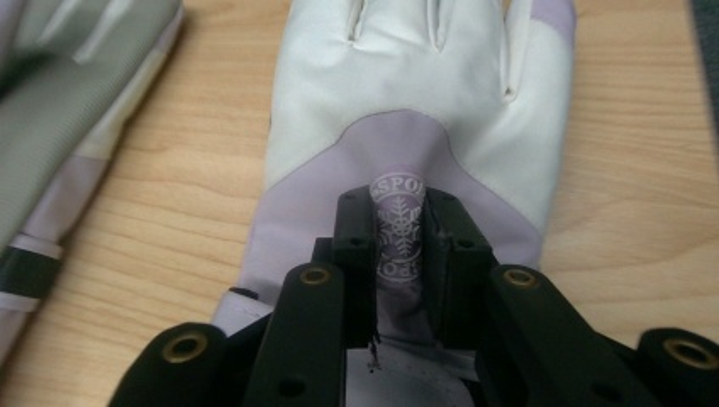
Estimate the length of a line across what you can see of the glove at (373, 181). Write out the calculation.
Physical span ≈ 8.8 cm
Opposite edges: (266, 155), (545, 223)
Span in the image = √((545 - 266)² + (223 - 155)²) = 287 px
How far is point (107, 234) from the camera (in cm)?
16.0
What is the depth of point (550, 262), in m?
0.132
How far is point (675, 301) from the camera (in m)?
0.122
